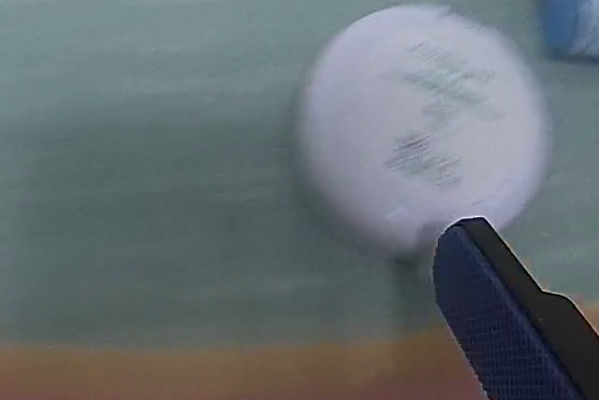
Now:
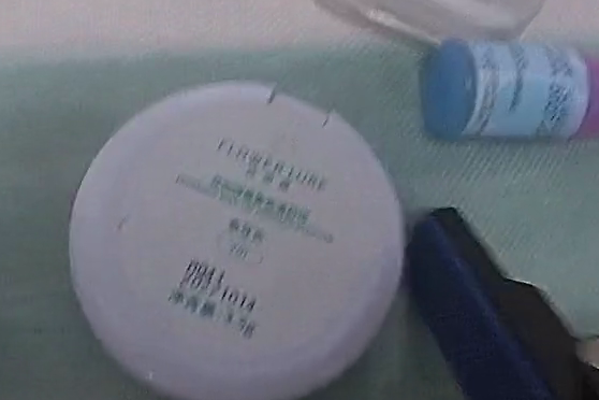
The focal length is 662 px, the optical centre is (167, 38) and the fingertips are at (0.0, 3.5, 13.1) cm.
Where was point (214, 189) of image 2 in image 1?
[410, 84]
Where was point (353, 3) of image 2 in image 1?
out of view
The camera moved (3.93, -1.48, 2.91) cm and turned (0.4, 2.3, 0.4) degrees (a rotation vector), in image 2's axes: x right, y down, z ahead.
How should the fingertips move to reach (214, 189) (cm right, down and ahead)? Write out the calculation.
In image 1: (410, 84)
Lens distortion: too large to triangulate
Depth by eye ≈ 10.6 cm
Right of the camera = (x - centre x) × depth / focal length = (214 - 167) × 10.6 / 662 = 0.8 cm
Down from the camera = (y - centre y) × depth / focal length = (189 - 38) × 10.6 / 662 = 2.4 cm
From the fingertips = (right, down, depth) - fingertips = (0.8, 2.4, 10.6) - (0.0, 3.5, 13.1) = (0.8, -1.1, -2.5) cm
Is that point where the fingertips would close? maybe
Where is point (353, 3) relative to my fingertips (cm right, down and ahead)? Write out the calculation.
In image 1: out of view, so can't triangulate
Depth by eye ≈ 13.8 cm
Right of the camera = (x - centre x) × depth / focal length = (353 - 167) × 13.8 / 662 = 3.9 cm
Down from the camera = (y - centre y) × depth / focal length = (3 - 38) × 13.8 / 662 = -0.7 cm
From the fingertips = (right, down, depth) - fingertips = (3.9, -0.7, 13.8) - (0.0, 3.5, 13.1) = (3.9, -4.2, 0.7) cm
Is that point where the fingertips would close? no
